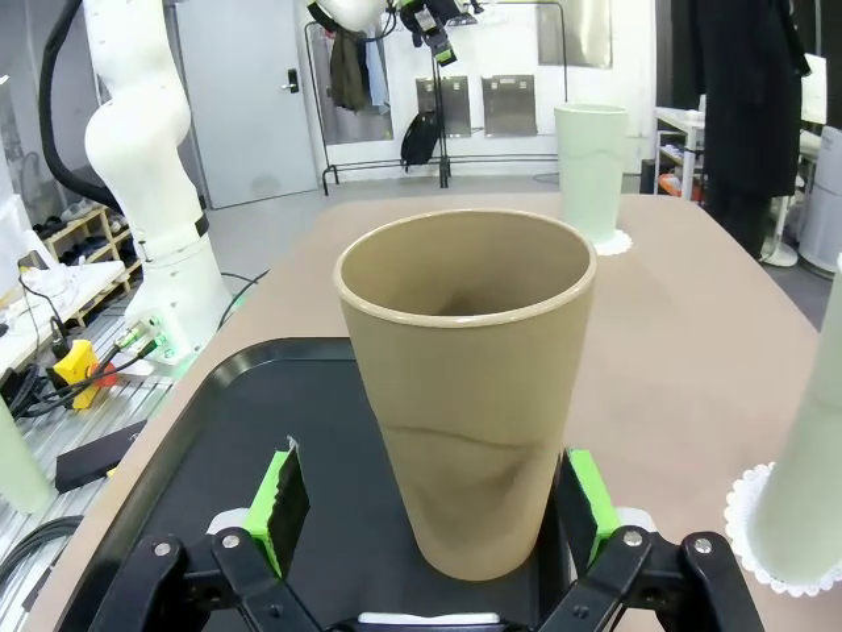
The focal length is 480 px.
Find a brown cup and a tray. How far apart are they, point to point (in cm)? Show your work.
Brown cup: at (463, 382), depth ≈ 13.0 cm
Tray: at (212, 454), depth ≈ 30.1 cm
Offset in the image plane ≈ 17.3 cm
Depth offset = 30.1 - 13.0 = 17.1 cm
Straight-line distance = √(offset in the image plane² + depth offset²) = √(17.3² + 17.1²) = 24.3 cm
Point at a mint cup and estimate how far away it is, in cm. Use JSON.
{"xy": [809, 489], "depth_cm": 15.5}
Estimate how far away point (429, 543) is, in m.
0.206
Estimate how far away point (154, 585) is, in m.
0.073
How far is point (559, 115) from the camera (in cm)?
46.8
